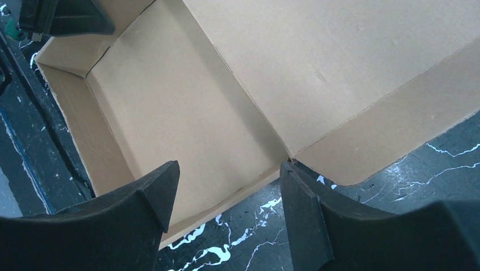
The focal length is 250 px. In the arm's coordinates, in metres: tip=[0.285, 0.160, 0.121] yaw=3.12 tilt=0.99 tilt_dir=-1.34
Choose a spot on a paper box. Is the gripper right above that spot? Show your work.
Paper box: at (227, 86)
Spot straight below the gripper: (266, 162)
Gap right in the picture ≈ -0.042 m
Gap up in the picture ≈ 0.080 m
Picture right, in the arm's axes = (cos(yaw), sin(yaw)) = (cos(3.12), sin(3.12)) = (-1.000, 0.022)
Picture up, in the arm's axes = (-sin(yaw), cos(yaw)) = (-0.022, -1.000)
Move = gap right * picture right + gap up * picture up = -0.042 * (-1.000, 0.022) + 0.080 * (-0.022, -1.000) = (0.040, -0.081) m
Target = tip + move = (0.285, 0.160) + (0.040, -0.081) = (0.325, 0.079) m
Distance to move = sqrt(0.040^2 + (-0.081)^2) = 0.090 m
Lined up (within 0.02 m)? 0.090 >= 0.02, so no
